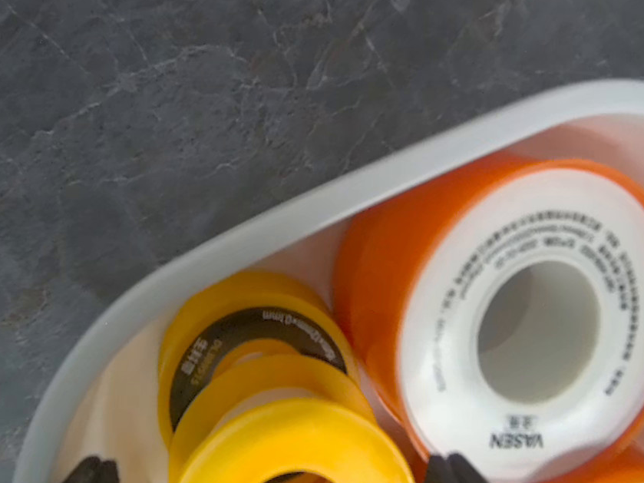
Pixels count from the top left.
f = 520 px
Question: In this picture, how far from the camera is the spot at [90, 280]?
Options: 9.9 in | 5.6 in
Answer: 5.6 in

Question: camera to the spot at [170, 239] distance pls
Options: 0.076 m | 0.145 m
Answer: 0.145 m

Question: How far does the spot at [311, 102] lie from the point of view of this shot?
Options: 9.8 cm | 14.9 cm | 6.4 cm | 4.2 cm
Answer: 14.9 cm

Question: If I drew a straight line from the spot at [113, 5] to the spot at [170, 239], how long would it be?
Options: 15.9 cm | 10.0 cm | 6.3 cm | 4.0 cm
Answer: 6.3 cm

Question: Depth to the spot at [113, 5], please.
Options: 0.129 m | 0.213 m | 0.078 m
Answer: 0.129 m

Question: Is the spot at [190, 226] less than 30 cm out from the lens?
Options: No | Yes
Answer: Yes

